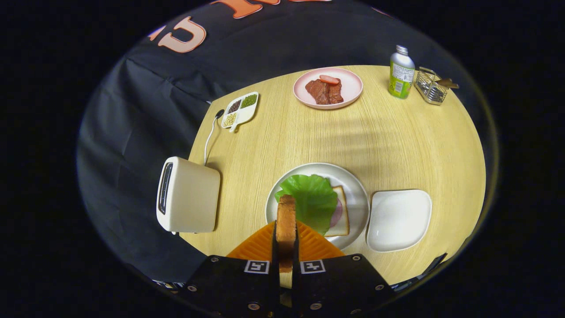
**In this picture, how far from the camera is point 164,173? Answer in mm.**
306 mm.

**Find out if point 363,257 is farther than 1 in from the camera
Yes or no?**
Yes.

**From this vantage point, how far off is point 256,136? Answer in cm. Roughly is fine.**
41 cm.

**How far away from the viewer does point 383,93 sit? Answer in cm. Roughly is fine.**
29 cm.

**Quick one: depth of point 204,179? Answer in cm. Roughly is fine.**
35 cm.

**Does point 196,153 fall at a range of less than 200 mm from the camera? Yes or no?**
No.

